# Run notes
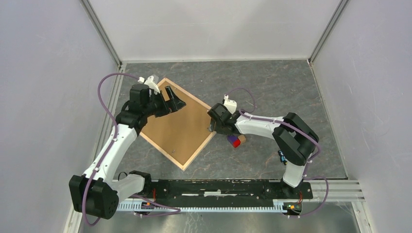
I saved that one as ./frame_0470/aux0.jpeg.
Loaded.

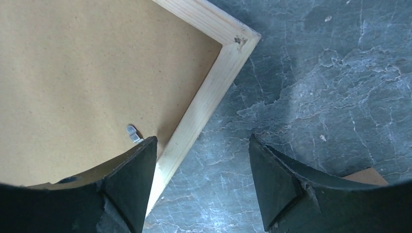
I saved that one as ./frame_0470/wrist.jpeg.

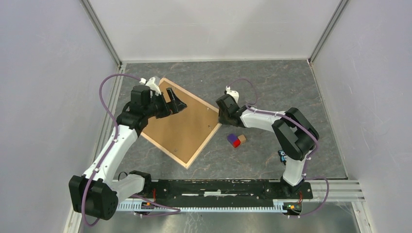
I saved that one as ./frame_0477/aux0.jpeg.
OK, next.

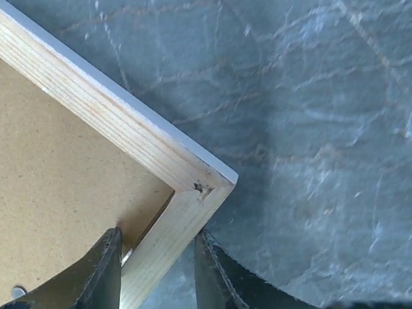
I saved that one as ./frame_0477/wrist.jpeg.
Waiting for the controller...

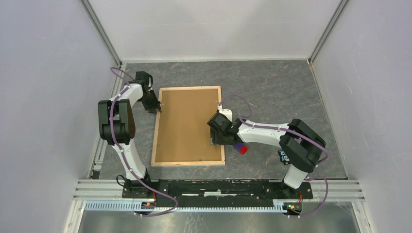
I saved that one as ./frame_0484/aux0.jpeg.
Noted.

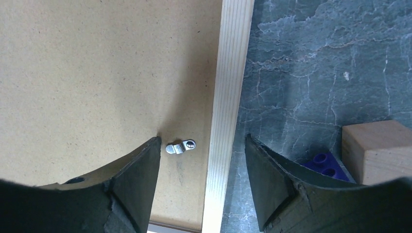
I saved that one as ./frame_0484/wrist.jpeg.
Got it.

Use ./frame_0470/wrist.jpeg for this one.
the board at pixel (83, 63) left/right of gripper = left
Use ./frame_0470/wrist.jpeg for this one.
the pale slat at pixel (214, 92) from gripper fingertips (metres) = 0.038
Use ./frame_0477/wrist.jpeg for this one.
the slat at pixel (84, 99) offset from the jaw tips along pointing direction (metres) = 0.031
